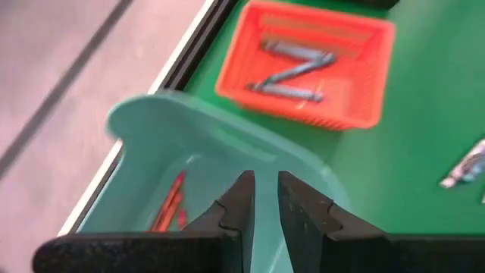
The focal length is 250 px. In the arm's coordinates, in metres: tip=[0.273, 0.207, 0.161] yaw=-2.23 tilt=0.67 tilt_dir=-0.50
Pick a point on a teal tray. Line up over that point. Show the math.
Teal tray: pixel (190, 125)
Where the gripper would land: (273, 202)
Error right in the image ~ -0.066 m
Error up in the image ~ 0.059 m
Image right, in the arm's axes = (cos(yaw), sin(yaw)) = (cos(-2.23), sin(-2.23)) = (-0.612, -0.790)
Image up, in the arm's axes = (-sin(yaw), cos(yaw)) = (0.790, -0.612)
Move = error right * image right + error up * image up = -0.066 * (-0.612, -0.790) + 0.059 * (0.790, -0.612) = (0.087, 0.016) m
Target = tip + move = (0.273, 0.207) + (0.087, 0.016) = (0.360, 0.223) m
Length of the move = sqrt(0.087**2 + 0.016**2) = 0.088 m
Lined up before moving (within 0.02 m)? 0.088 >= 0.02, so no
